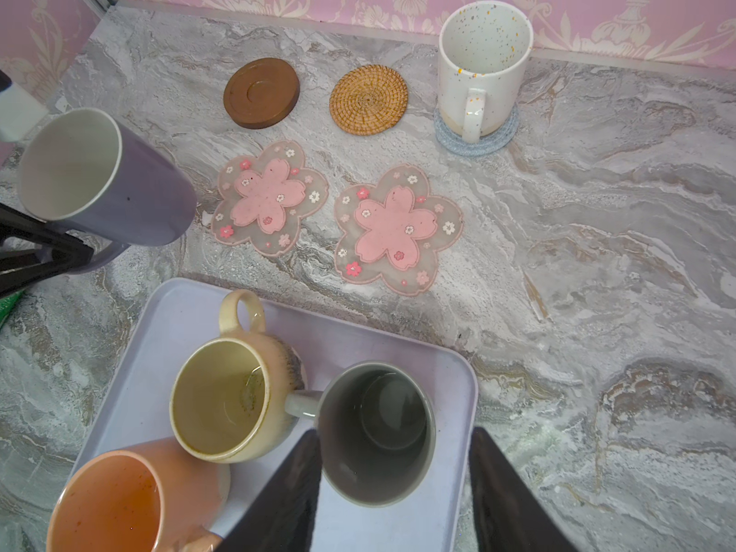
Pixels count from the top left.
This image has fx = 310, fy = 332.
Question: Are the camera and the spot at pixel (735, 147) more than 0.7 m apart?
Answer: no

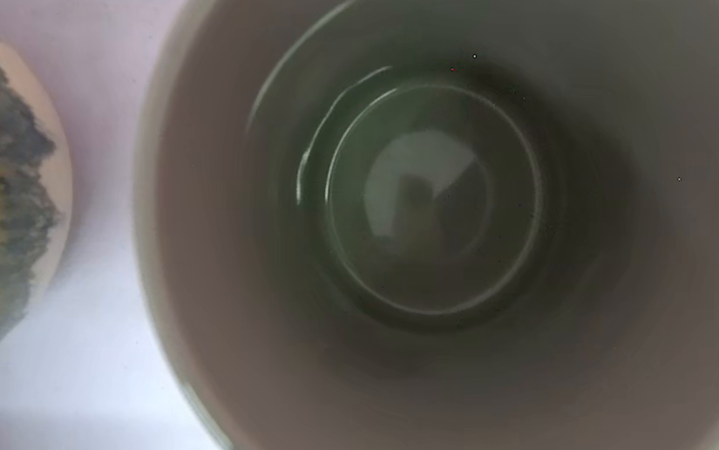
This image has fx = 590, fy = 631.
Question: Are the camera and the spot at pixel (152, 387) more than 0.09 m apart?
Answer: yes

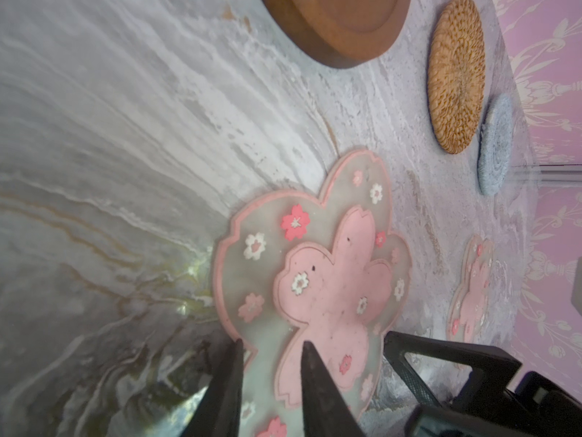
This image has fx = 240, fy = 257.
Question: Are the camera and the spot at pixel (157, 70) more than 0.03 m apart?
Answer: yes

